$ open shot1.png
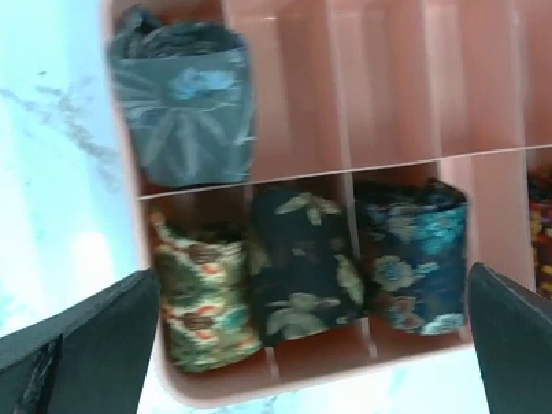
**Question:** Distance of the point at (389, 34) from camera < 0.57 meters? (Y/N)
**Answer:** Y

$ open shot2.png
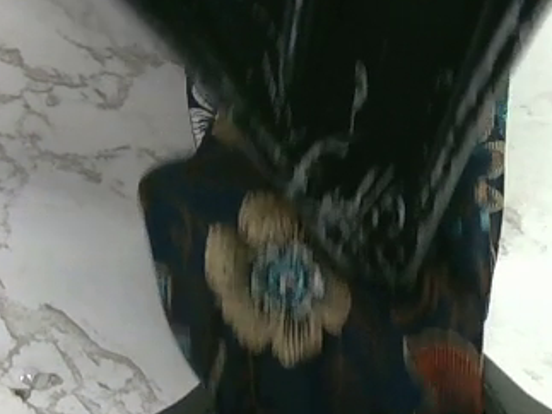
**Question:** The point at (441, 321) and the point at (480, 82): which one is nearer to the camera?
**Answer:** The point at (480, 82)

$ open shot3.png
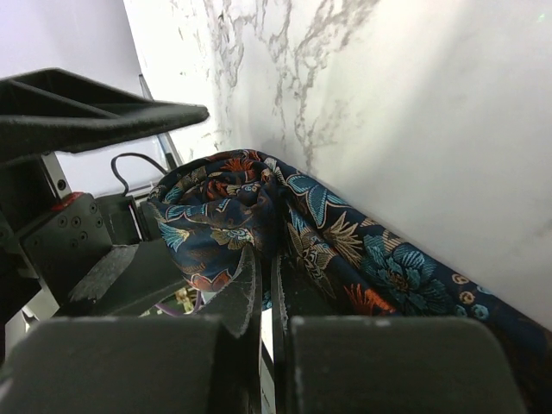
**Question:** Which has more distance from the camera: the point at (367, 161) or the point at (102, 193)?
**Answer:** The point at (102, 193)

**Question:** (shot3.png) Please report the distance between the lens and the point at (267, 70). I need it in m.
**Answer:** About 0.128 meters

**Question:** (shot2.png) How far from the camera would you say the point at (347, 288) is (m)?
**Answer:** About 0.103 meters

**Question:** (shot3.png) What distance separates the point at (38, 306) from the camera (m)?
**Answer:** About 0.168 meters

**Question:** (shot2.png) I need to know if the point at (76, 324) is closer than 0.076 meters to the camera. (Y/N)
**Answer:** N

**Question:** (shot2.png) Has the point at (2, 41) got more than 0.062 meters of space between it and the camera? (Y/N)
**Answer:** Y

